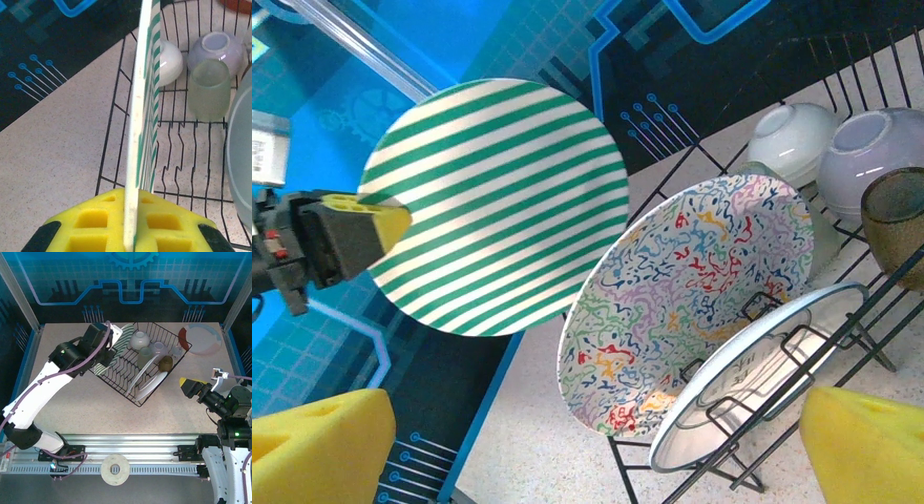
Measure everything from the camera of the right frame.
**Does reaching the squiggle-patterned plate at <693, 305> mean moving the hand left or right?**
Right

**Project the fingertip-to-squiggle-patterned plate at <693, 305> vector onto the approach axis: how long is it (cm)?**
21.4 centimetres

